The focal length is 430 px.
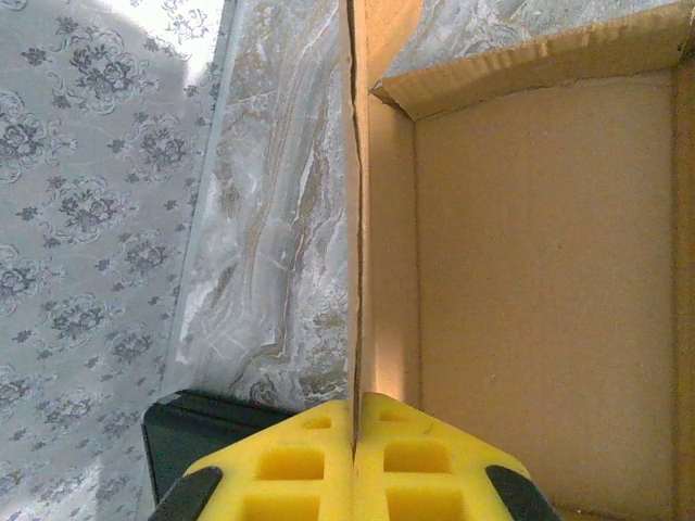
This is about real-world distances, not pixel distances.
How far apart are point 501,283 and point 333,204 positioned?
0.15 meters

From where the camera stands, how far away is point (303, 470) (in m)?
0.07

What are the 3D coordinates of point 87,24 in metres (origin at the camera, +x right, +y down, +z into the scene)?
(-0.189, -0.172, 0.304)

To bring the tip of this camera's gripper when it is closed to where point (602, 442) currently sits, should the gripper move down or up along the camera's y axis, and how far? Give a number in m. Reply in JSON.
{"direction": "down", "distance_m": 0.075}

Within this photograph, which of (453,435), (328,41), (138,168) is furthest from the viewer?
(138,168)

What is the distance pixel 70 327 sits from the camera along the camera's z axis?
15.85 inches

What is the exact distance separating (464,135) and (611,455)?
218mm

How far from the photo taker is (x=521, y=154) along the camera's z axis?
0.26 meters

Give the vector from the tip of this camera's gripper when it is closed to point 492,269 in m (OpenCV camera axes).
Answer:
(0.093, -0.030, 0.185)

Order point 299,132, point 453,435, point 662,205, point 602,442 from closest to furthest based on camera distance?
point 453,435 → point 662,205 → point 602,442 → point 299,132

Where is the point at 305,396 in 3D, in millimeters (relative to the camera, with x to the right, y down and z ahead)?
(-42, 131, 408)

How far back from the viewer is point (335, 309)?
37.4 centimetres

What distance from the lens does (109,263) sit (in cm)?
40.6

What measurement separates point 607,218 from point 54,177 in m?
0.40

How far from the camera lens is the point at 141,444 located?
0.57 metres

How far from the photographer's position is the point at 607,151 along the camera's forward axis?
24.2 cm

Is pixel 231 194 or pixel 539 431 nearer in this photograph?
pixel 539 431

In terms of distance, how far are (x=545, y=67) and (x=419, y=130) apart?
0.280 feet

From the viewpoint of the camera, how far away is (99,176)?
0.36m

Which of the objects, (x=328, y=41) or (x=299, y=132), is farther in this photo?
(x=299, y=132)

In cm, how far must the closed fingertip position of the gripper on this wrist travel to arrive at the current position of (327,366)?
30.2

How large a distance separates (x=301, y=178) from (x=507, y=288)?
194 millimetres

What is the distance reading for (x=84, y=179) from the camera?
35.2 centimetres

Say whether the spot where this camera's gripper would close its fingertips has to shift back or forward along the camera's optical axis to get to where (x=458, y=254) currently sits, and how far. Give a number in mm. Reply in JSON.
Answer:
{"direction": "forward", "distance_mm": 195}

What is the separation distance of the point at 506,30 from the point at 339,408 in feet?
0.91

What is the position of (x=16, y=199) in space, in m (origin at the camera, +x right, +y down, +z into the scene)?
(-0.251, -0.047, 0.317)
